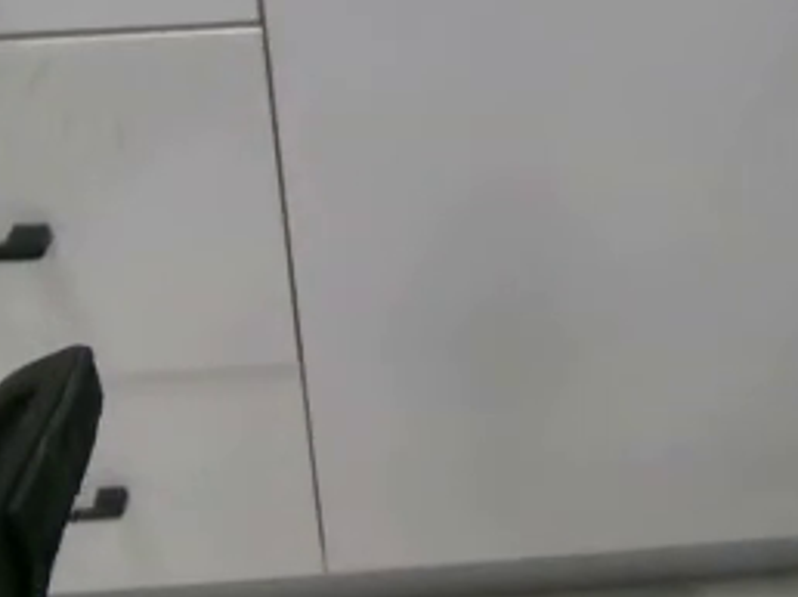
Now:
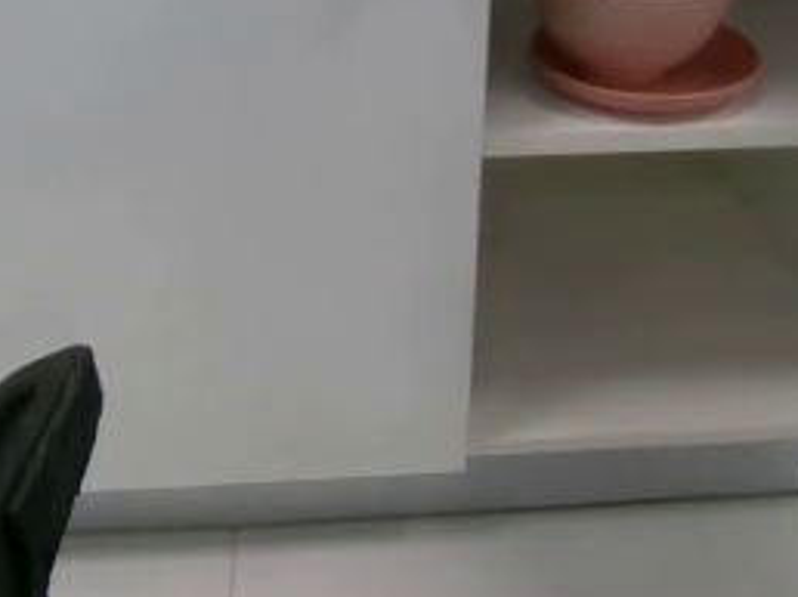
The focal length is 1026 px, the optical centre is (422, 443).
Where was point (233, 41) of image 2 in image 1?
[696, 96]
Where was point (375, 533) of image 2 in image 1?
out of view
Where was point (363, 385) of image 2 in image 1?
[728, 450]
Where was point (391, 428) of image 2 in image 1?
[743, 493]
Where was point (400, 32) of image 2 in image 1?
out of view
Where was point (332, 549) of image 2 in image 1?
out of view
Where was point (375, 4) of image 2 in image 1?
out of view
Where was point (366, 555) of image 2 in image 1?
out of view
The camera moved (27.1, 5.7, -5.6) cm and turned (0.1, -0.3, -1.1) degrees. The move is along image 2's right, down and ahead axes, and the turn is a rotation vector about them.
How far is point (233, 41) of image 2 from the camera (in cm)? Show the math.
Same point in image 1: (696, 96)
Lens distortion: small
With the camera's turn undone = (696, 96) rotated by (-0.1, 0.3, 1.1) degrees = (708, 103)
Shift in x = 708 − 233 = 475 px
Pixels from centre = 708 − 422 = 286 px
Depth = (focal length × move right − pixels from centre × move ahead) ÷ shift = (1026 × 27.1 − 286 × (-5.6)) ÷ 475 = (27804.6 − (-1601.6)) ÷ 475 = 29406.2 ÷ 475 = 61.9 cm
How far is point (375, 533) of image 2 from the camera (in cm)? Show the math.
Same point in image 1: out of view, so can't triangulate
Estimated depth ≈ 93.5 cm
